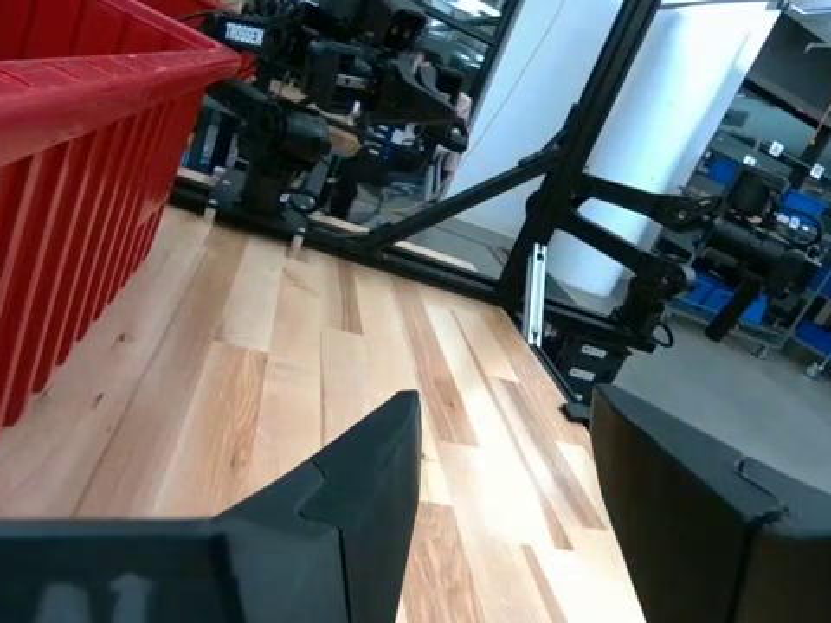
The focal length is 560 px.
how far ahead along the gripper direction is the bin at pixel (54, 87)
8 centimeters from the fingertips.
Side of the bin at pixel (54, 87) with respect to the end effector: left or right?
Left for the bin at pixel (54, 87).
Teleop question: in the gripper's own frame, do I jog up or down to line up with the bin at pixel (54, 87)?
The gripper should go up.
